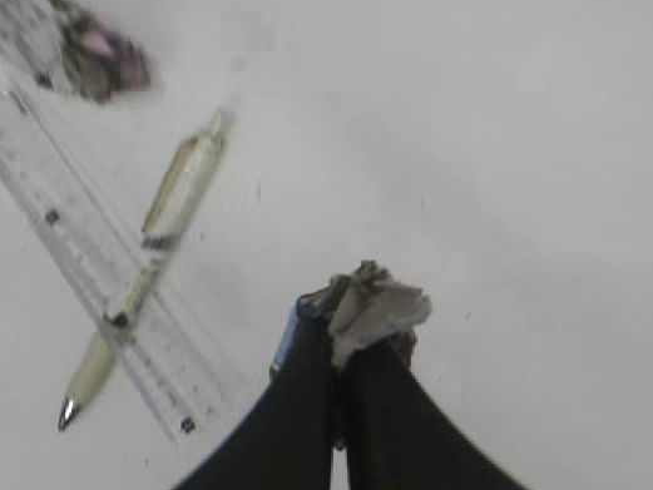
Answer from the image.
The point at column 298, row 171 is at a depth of 0.254 m.
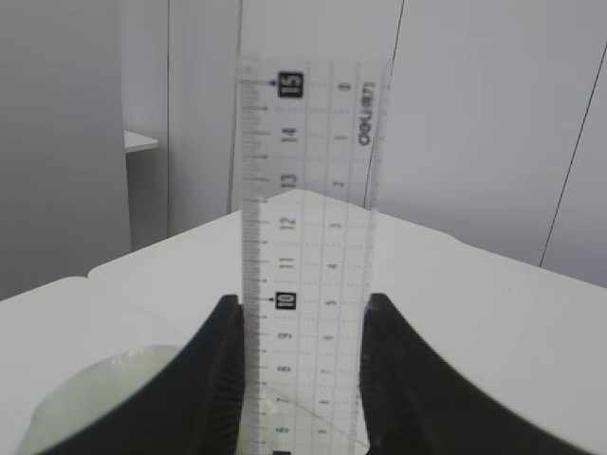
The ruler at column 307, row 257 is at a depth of 0.108 m.
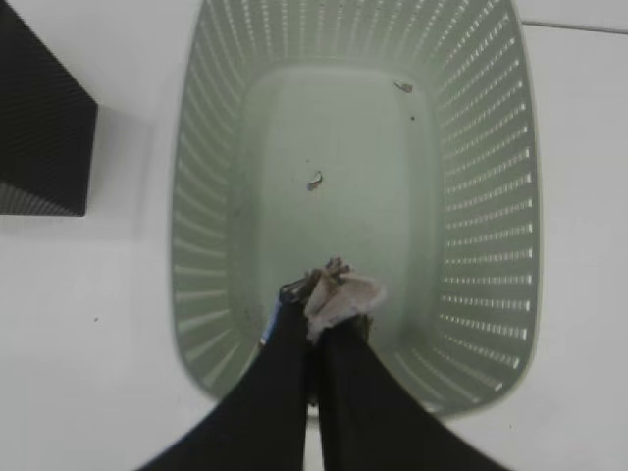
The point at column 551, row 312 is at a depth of 0.293 m.
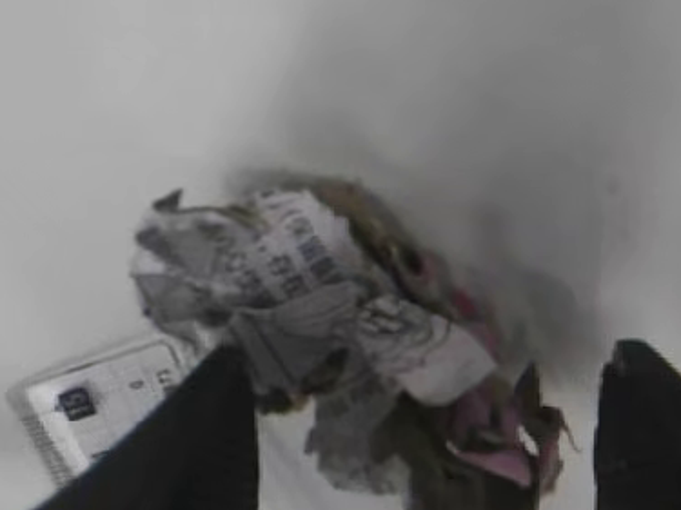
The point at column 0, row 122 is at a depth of 0.129 m.
